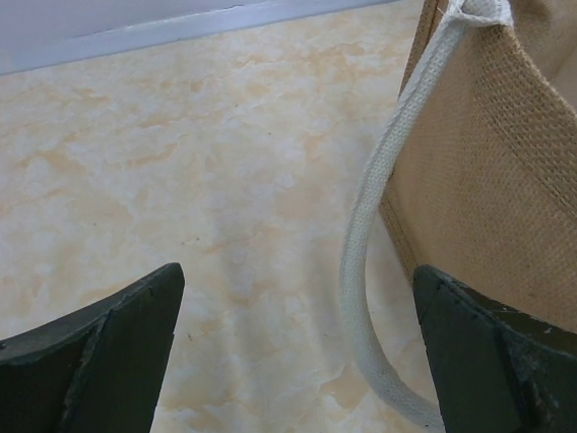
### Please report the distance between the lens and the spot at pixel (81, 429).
That's 8.1 cm.

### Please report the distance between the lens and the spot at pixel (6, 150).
That's 43.8 cm.

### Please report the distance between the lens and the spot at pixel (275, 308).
That's 33.9 cm.

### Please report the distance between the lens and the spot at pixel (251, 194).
That's 39.8 cm.

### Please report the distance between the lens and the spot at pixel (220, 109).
That's 45.9 cm.

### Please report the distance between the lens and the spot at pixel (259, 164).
That's 41.8 cm.

